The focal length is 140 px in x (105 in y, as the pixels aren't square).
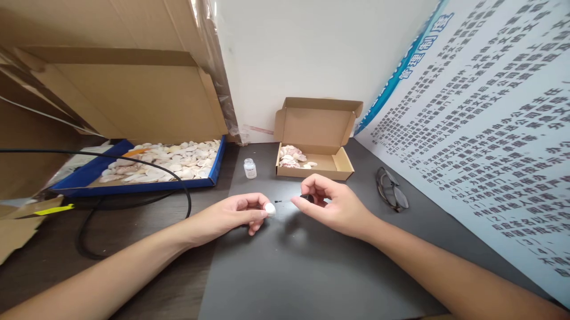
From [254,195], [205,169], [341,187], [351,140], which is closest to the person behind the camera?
[341,187]

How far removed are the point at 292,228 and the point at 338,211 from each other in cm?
10.7

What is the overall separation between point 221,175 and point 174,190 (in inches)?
3.85

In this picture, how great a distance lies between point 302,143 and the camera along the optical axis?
0.395 m

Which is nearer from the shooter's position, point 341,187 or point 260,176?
point 341,187

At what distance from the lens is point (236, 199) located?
0.212 m

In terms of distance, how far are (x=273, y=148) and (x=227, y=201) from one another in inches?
10.34

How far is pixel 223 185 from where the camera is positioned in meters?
0.314

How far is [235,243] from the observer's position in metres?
0.214

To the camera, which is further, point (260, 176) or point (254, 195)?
point (260, 176)

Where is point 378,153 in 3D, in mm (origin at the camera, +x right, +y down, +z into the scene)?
(290, -21, 415)

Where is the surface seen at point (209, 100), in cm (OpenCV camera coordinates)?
(-16.9, -18.2, 33.2)

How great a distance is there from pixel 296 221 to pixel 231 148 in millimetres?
318

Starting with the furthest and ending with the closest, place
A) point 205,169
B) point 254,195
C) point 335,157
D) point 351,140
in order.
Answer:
1. point 351,140
2. point 335,157
3. point 205,169
4. point 254,195

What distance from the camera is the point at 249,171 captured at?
0.301 meters

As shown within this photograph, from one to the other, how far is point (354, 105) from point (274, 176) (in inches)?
10.94

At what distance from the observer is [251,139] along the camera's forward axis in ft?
1.449

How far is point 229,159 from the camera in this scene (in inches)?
14.96

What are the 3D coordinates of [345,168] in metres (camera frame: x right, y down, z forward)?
(0.166, 0.035, 0.361)

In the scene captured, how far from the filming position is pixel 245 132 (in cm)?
40.4

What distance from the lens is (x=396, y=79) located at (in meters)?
0.346

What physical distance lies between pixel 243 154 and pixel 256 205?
0.700 ft

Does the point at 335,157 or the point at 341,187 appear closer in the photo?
the point at 341,187
